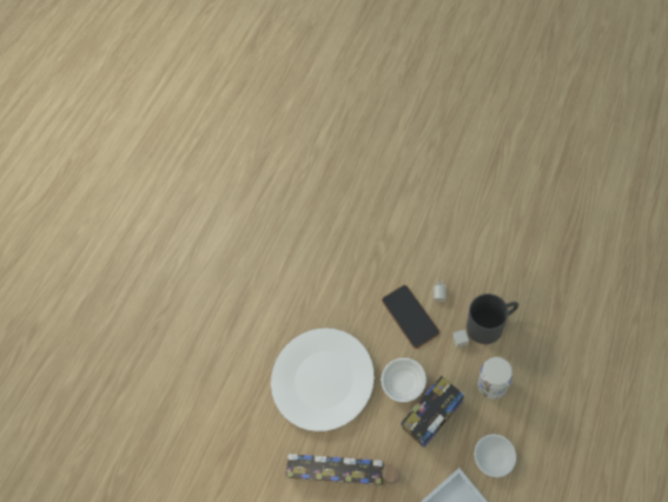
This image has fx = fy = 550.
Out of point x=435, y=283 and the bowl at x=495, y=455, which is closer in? bowl at x=495, y=455
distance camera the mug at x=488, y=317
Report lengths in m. 1.27
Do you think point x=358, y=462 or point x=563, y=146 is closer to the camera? point x=358, y=462
